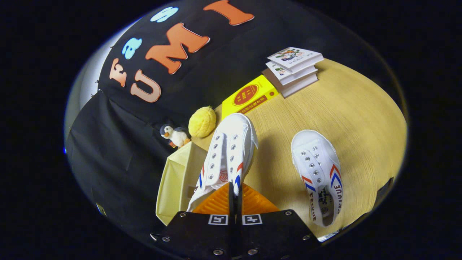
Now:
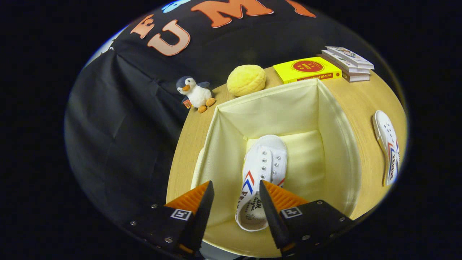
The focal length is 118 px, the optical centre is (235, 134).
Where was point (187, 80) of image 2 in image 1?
[165, 128]
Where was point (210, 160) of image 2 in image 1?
[166, 186]
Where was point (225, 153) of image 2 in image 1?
[176, 182]
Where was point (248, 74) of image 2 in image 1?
[197, 122]
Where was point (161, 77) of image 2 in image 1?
[152, 120]
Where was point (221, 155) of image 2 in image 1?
[174, 184]
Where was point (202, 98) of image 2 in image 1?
[180, 139]
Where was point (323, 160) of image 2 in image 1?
hidden
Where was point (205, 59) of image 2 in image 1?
[179, 104]
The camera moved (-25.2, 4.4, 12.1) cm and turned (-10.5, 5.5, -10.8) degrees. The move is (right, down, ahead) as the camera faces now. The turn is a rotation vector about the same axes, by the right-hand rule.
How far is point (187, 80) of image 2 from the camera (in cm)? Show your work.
In image 1: (165, 128)
Lens distortion: too large to triangulate
Estimated depth ≈ 45.9 cm
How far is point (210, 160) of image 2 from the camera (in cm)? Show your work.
In image 1: (166, 186)
Lens distortion: too large to triangulate
Estimated depth ≈ 20.3 cm
